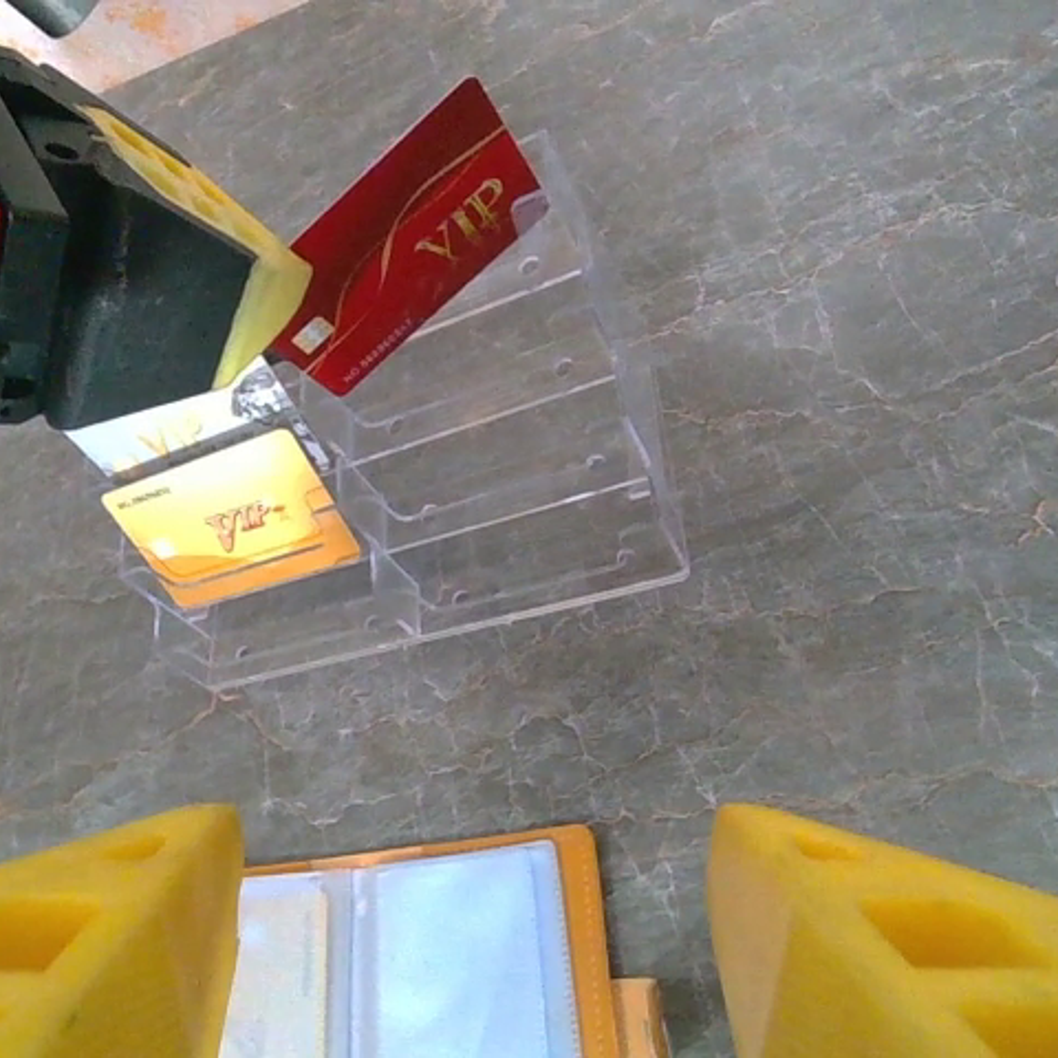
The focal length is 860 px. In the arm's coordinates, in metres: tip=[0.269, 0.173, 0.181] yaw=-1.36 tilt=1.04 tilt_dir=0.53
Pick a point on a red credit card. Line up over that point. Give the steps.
Red credit card: pixel (428, 219)
Going straight down, the gripper lands at: (781, 933)
Offset right in the picture ≈ -0.041 m
Offset up in the picture ≈ 0.167 m
Picture right, in the arm's axes = (cos(yaw), sin(yaw)) = (cos(-1.36), sin(-1.36)) = (0.209, -0.978)
Picture up, in the arm's axes = (-sin(yaw), cos(yaw)) = (0.978, 0.209)
Move = offset right · picture right + offset up · picture up = -0.041 · (0.209, -0.978) + 0.167 · (0.978, 0.209) = (0.155, 0.075) m
Goal = tip + move = (0.269, 0.173) + (0.155, 0.075) = (0.424, 0.248) m
Length of the move = √(0.155² + 0.075²) = 0.172 m
Already lined up (within 0.02 m)? 0.172 ≥ 0.02, so no
